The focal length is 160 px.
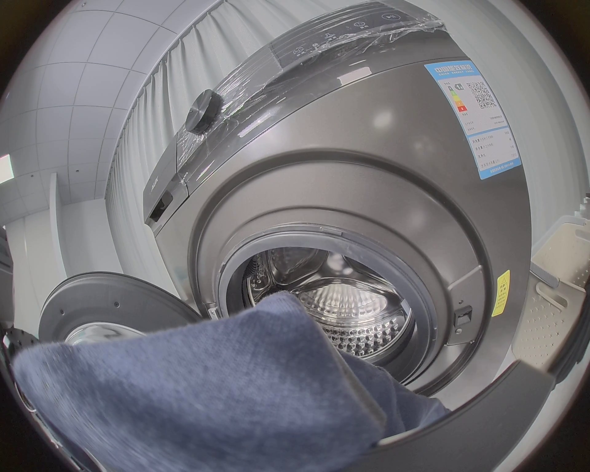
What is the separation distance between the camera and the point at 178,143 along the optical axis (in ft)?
0.627

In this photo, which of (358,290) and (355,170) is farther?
(358,290)

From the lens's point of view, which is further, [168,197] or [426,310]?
[168,197]

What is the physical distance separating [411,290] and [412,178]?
10.1 centimetres

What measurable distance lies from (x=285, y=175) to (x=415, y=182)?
0.116 meters

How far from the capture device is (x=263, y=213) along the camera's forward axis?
0.175 m

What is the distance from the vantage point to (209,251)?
0.229 metres

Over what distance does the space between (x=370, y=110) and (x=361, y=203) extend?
79 millimetres

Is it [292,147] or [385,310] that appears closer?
[292,147]

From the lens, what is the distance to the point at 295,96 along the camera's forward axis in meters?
0.116

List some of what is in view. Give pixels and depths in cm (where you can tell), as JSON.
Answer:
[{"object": "drum", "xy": [344, 306], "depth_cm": 47.7}, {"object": "garment", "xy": [215, 381]}]

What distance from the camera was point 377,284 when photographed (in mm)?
430

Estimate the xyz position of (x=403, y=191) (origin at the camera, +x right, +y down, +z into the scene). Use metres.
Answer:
(0.088, -0.036, 0.113)

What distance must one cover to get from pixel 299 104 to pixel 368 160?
79mm

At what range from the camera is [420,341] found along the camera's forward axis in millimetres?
131

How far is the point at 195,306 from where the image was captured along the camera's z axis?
282 millimetres

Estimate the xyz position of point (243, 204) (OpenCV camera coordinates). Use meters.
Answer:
(-0.061, -0.036, 0.180)

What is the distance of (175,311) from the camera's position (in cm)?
22.2
